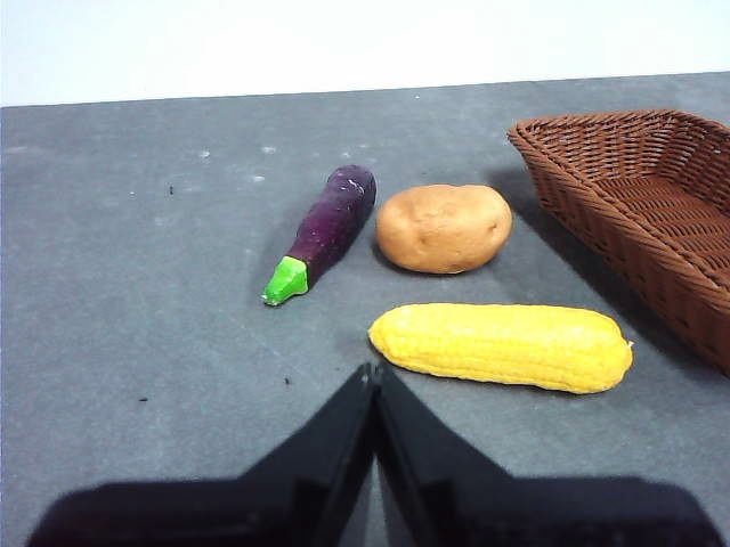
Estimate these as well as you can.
The off-center distance of the basket near 634,181 from the gripper centerline is 239 mm to the right.
From where the picture was taken, the eggplant near 333,222 is about 361 mm away.
I need to move sideways to line up with the potato near 437,228, and the move is 41 mm to the right.
Distance from the fingertips to the yellow corn cob near 574,350: 157 mm.
The off-center distance of the eggplant near 333,222 from the gripper centerline is 28 mm to the left.
The remaining forward travel before the fingers are even with the potato near 437,228 is 208 mm.
